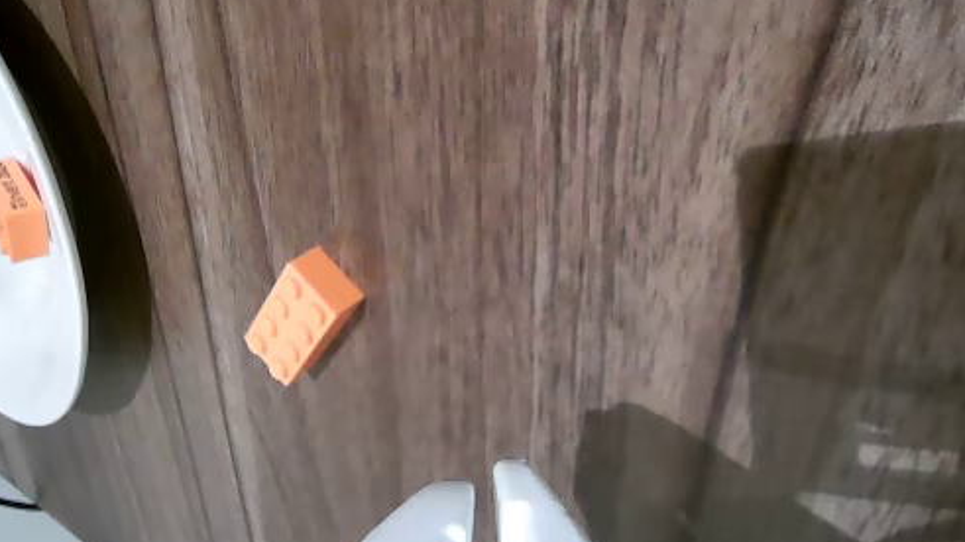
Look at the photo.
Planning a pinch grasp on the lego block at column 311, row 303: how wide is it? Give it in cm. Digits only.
2.0
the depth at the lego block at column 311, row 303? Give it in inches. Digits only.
6.3
